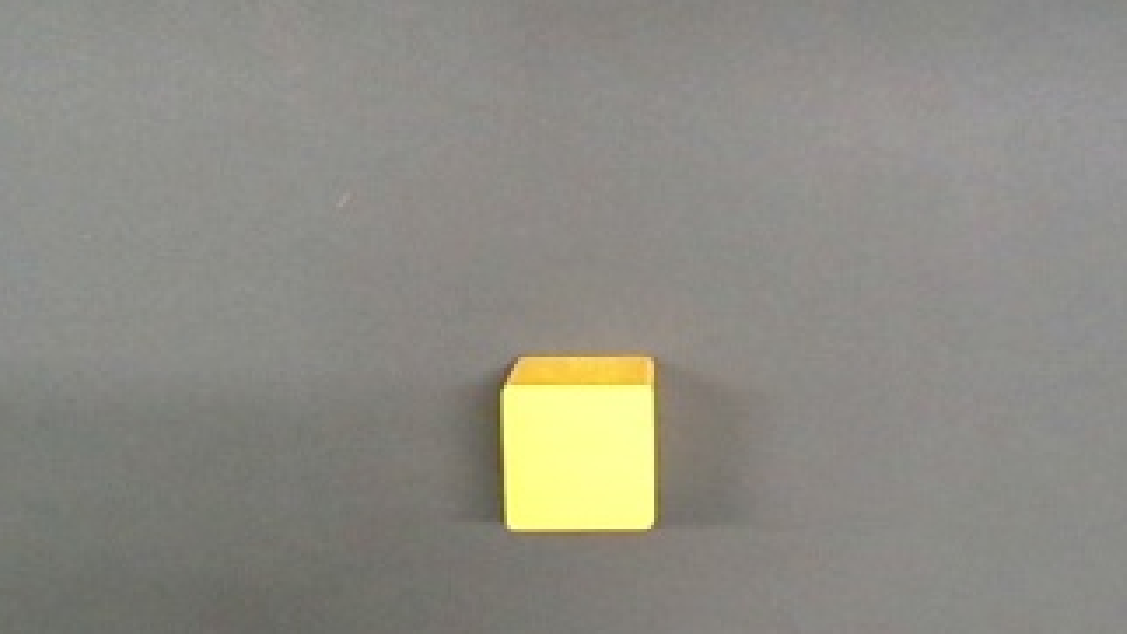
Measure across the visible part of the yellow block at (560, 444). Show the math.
Actual size ≈ 4.9 cm
Edge pixels: (505, 444), (652, 444)
Size in pixels = 652 - 505 = 147 px
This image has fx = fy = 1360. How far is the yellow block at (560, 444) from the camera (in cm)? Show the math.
Distance from the camera = focal length × actual size / size in pixels = 1360 × 4.9 / 147 = 45.3 cm
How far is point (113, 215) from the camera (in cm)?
48.8
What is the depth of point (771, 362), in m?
0.50
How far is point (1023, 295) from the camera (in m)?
0.49
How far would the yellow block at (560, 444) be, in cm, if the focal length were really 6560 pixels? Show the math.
Distance from the camera = focal length × actual size / size in pixels = 6560 × 4.9 / 147 = 218.7 cm
